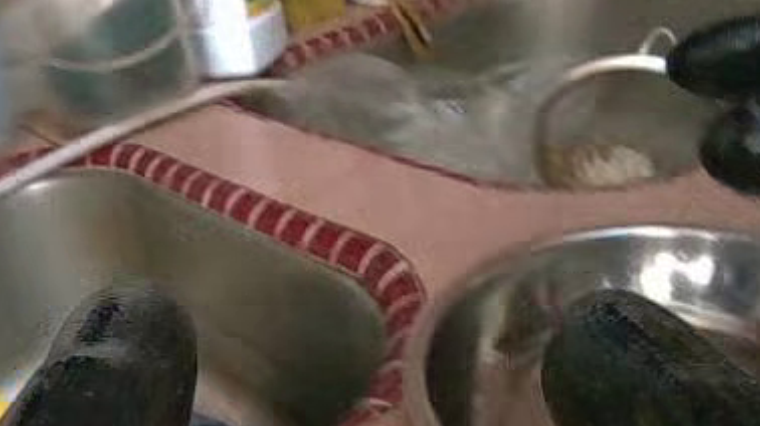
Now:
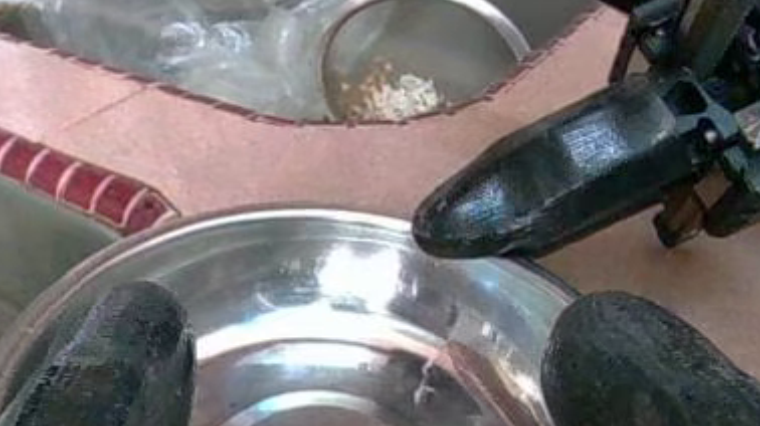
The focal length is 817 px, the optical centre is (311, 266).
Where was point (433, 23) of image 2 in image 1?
[645, 97]
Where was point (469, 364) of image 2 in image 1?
hidden
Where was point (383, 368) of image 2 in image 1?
hidden
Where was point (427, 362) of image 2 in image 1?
hidden
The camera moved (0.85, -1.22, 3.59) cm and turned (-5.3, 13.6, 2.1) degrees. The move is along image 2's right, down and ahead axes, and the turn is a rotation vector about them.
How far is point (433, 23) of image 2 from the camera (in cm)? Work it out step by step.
Same point in image 1: (645, 97)
Lens distortion: small
Without the rotation = (645, 97) rotated by (5.3, -13.6, -2.1) degrees = (433, 21)
Shift in y = 21 - 23 = -2 px, too small to triangulate
Depth by eye: about 66.1 cm
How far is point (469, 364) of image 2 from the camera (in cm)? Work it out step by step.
Same point in image 1: hidden, so can't triangulate
Depth by eye: about 22.3 cm
